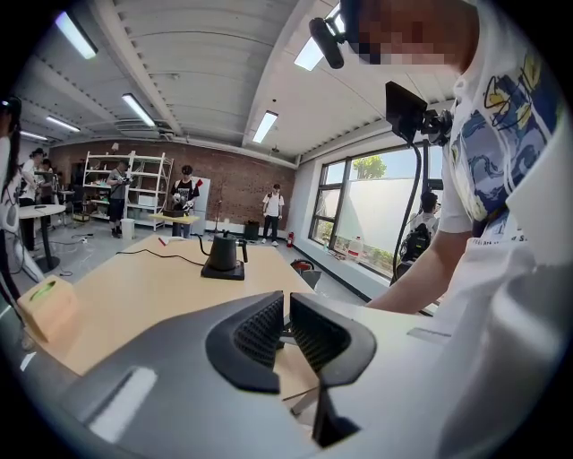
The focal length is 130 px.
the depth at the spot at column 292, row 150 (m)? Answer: 3.739 m
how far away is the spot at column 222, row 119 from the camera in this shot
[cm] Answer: 243.0 cm
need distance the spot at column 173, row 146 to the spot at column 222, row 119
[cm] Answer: 182.7 cm
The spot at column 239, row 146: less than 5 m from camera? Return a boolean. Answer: true
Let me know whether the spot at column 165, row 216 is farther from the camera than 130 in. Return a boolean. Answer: false
